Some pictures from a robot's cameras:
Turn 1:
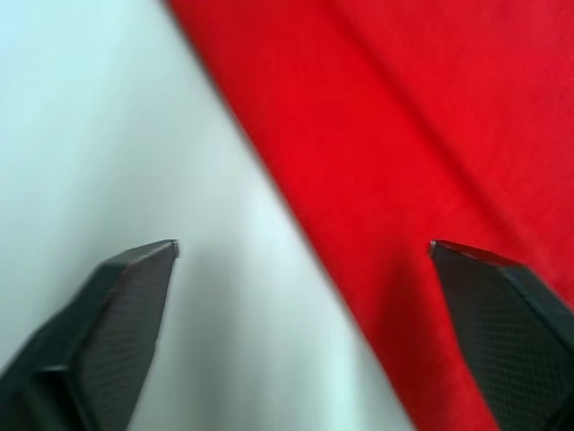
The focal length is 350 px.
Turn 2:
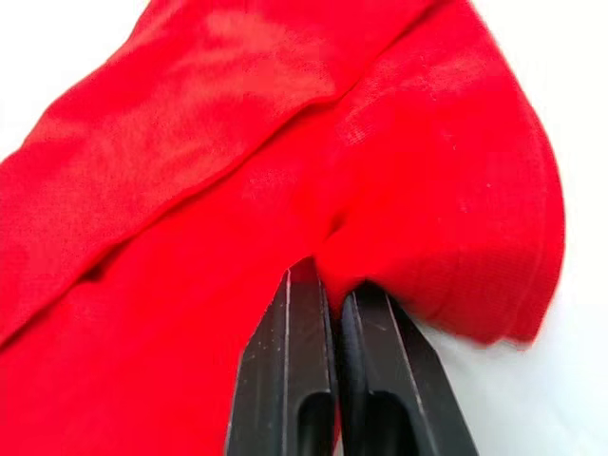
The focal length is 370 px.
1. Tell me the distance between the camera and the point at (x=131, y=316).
Somewhere near 11.1 centimeters.
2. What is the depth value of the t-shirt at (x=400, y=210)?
About 7.5 centimeters.
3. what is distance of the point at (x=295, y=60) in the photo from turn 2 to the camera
Looks like 11.9 centimeters.
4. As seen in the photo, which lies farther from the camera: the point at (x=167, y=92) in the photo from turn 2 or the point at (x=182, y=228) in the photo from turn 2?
The more distant is the point at (x=167, y=92) in the photo from turn 2.
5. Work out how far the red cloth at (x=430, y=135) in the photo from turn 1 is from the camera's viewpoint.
About 13.3 centimeters from the camera.
